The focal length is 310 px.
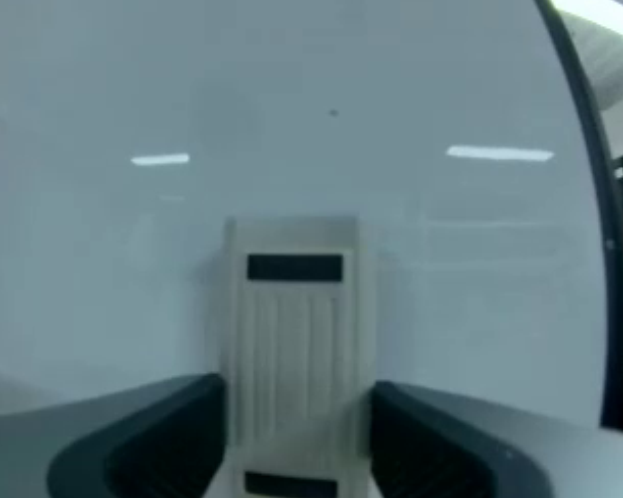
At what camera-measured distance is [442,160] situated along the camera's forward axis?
0.145m

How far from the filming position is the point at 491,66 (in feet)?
0.500

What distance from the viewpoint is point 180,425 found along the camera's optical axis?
0.073m

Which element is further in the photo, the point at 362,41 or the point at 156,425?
the point at 362,41

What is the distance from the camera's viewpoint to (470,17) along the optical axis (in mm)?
157

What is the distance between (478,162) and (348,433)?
0.138m

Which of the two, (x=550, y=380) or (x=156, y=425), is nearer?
(x=156, y=425)

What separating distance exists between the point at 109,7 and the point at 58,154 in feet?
0.410

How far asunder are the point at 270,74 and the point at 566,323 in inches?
8.13

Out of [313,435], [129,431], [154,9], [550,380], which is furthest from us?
[154,9]

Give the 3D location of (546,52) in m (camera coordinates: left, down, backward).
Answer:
(-0.159, -0.127, -0.154)

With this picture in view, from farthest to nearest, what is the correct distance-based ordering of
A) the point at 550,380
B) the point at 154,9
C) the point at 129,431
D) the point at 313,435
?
the point at 154,9
the point at 550,380
the point at 313,435
the point at 129,431

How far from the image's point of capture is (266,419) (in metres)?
0.098

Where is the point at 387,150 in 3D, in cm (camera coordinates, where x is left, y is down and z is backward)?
(-3.8, -4.9, -14.6)

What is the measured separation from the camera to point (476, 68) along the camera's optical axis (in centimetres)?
15.2

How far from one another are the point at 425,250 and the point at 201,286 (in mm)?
106

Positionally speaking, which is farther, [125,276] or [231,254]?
[125,276]

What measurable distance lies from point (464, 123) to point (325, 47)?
0.088 meters

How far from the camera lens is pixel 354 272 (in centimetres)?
9.9

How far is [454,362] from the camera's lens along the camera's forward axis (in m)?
0.134

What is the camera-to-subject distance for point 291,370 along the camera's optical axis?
98 mm

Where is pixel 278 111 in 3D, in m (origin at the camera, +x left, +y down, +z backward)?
(0.017, -0.071, -0.149)

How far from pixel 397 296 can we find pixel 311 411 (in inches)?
2.54
